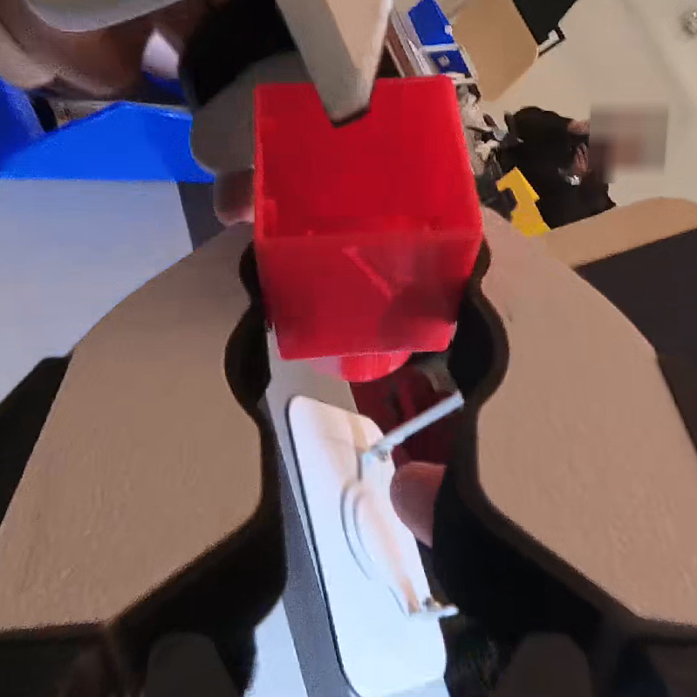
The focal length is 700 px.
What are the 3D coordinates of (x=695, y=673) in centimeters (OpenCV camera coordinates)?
(2.9, 2.6, 6.1)

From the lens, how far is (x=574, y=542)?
7.1 cm

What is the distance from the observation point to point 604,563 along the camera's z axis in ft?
0.226

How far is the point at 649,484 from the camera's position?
2.99 inches

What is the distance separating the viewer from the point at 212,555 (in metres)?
0.071

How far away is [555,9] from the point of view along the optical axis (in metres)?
1.913

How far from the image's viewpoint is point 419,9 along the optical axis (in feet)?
8.044

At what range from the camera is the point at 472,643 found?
151.4 centimetres

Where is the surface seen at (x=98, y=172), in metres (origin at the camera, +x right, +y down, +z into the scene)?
(-0.166, -0.121, 0.463)

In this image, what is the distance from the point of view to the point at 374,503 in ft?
2.032

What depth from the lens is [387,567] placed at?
59.2 centimetres
